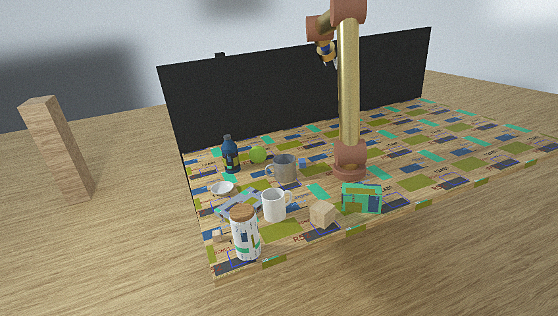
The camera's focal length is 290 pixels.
sensor-to-bowl @ (222, 187) distance (inches):
44.6
estimated depth of the box @ (361, 198) (inches):
35.9
the cube @ (216, 236) camera range (inches):
34.2
depth reading for pixel (202, 289) (inches):
61.9
the bottle @ (230, 155) depth (from camera) (inches):
46.9
